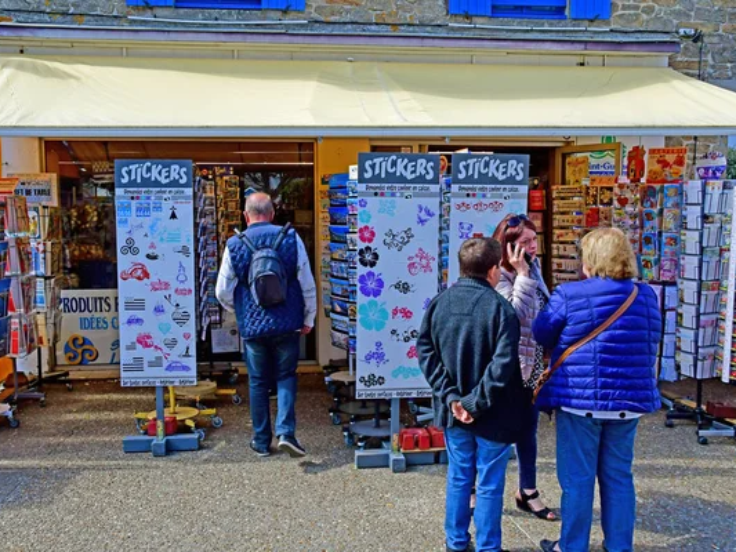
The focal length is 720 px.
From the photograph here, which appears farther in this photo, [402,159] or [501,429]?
[402,159]

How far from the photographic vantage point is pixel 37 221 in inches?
264

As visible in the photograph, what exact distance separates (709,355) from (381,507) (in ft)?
10.5

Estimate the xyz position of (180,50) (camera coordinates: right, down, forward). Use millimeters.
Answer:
(-1841, -2213, 7004)

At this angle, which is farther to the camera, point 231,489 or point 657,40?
point 657,40

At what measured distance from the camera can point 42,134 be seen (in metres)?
5.24

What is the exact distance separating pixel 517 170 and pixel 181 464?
10.1 feet

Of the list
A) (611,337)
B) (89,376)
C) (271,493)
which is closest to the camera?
(611,337)

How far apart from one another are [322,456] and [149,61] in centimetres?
412

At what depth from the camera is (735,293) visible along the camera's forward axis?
562 centimetres

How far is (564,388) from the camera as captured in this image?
11.0ft

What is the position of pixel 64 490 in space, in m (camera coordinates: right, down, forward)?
(-1.92, 1.36, 4.51)

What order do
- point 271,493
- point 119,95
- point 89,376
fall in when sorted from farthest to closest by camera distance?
1. point 89,376
2. point 119,95
3. point 271,493

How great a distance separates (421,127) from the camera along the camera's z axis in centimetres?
550

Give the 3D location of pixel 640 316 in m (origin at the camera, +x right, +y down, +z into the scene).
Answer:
(1.25, 0.19, 3.31)

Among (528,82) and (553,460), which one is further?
(528,82)

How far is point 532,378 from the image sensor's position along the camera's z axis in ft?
12.4

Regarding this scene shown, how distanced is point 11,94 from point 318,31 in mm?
3021

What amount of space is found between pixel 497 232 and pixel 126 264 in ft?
8.72

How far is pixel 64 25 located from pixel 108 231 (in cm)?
209

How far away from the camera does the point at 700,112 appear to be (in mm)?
6112

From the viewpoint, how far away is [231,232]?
7.19 metres

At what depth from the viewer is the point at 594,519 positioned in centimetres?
416
